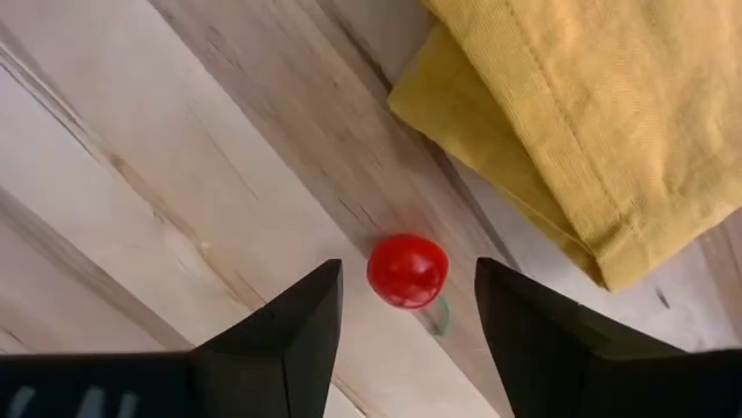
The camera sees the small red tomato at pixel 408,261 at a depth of 5 inches.
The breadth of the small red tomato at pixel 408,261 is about 1 inch.
